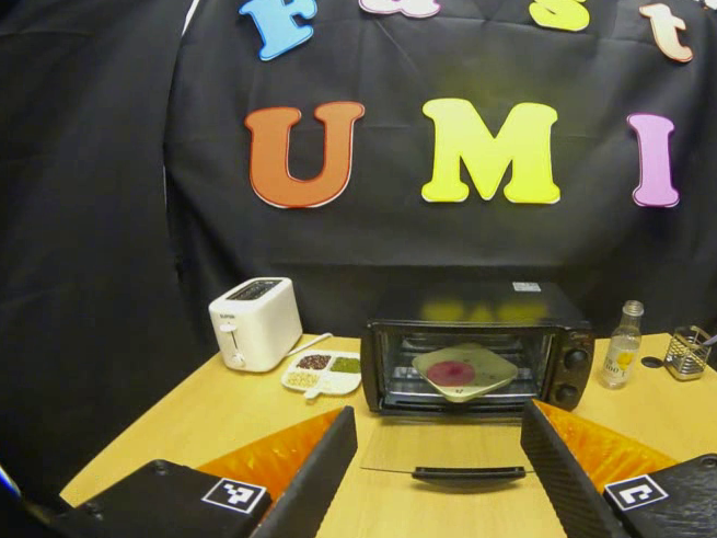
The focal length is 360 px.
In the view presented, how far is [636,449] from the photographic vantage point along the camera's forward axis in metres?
0.074

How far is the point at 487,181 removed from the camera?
2.461 ft

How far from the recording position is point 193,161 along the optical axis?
81.3 cm

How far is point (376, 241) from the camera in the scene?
816mm

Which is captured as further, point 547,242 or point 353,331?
point 353,331

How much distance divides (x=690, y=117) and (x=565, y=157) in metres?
0.443

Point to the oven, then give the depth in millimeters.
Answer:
[475, 307], 484 millimeters

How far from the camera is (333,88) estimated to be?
0.764 m

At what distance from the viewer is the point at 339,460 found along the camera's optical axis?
4.90 inches

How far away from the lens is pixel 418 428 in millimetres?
469

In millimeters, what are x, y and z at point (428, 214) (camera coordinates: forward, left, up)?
(788, -159, 144)

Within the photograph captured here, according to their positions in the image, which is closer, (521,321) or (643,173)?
(521,321)

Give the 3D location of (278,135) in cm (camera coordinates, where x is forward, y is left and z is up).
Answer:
(80.1, 21.5, 36.8)

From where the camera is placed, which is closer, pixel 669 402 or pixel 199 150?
pixel 669 402

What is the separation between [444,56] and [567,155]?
0.418m

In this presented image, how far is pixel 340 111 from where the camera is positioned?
77.0 cm

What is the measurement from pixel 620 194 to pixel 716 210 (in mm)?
365

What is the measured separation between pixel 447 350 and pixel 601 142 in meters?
0.685
